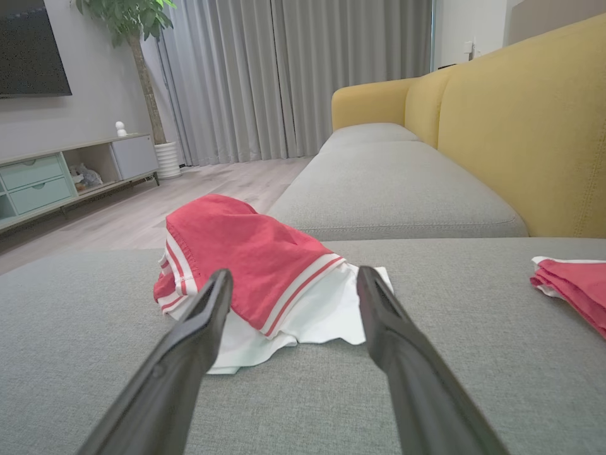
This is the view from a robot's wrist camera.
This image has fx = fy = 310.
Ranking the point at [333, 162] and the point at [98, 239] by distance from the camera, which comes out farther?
The point at [98, 239] is the farther one.

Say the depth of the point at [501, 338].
That's 0.25 m.

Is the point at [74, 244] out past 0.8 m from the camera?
Yes.

